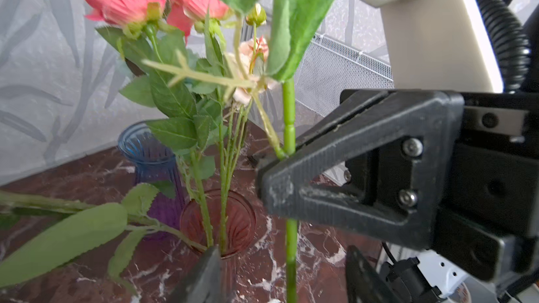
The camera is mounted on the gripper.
- If the green stem at (291, 248) stays put and the purple-blue vase at (148, 171) is nudged sideways toward it, is the purple-blue vase at (148, 171) nudged right or left?
1. right
2. left
- 1
- In a horizontally mirrored copy of this shot, the purple-blue vase at (148, 171) sits on which side of the green stem at (291, 248), right or left?
1. right
2. left
- 1
